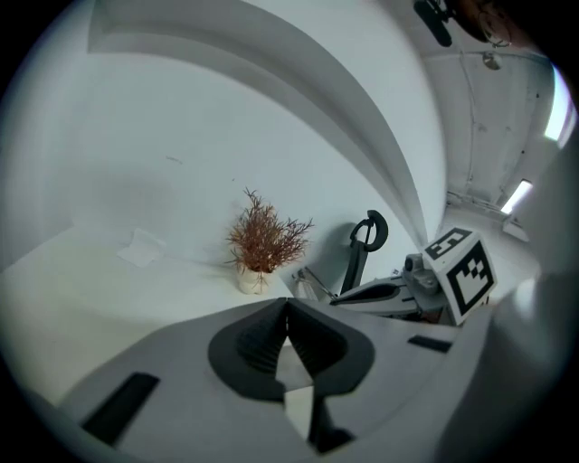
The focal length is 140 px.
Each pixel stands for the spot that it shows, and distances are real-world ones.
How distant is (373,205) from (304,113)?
62.4cm

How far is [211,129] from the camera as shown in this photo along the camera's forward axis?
0.284 metres

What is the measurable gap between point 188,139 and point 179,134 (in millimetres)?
30

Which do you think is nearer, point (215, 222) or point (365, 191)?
point (215, 222)

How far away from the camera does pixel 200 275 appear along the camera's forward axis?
13.37 inches

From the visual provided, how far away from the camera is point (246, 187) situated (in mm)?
386

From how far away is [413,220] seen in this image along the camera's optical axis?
124.8 centimetres

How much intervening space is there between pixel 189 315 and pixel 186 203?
0.915ft

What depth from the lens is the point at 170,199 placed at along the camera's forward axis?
0.294m

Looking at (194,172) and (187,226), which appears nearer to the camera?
(194,172)

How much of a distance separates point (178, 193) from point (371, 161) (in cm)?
83.1

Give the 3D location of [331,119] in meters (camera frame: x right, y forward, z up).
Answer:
(0.164, 0.429, 0.434)

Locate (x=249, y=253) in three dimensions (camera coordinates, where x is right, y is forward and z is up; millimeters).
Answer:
(-105, 347, -58)

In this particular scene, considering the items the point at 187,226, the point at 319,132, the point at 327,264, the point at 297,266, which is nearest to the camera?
the point at 187,226

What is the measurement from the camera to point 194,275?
0.326 metres

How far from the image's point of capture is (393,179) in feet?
2.426

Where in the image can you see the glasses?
(302, 283)

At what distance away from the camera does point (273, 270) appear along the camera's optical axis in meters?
0.383
